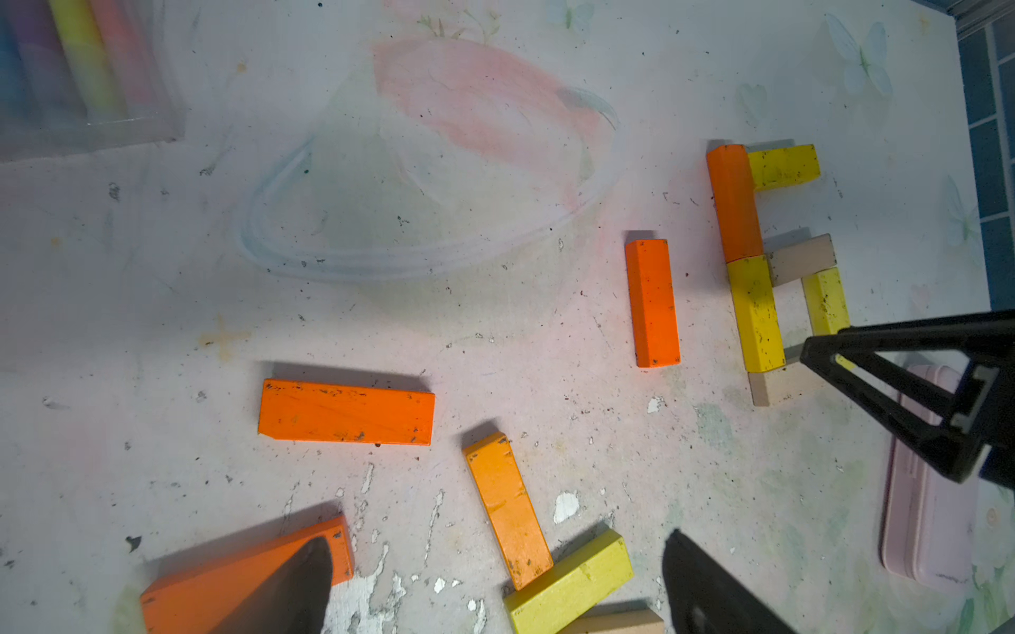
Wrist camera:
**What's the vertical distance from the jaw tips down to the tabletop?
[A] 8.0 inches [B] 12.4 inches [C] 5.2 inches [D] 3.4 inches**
C

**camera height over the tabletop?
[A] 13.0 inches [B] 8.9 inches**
B

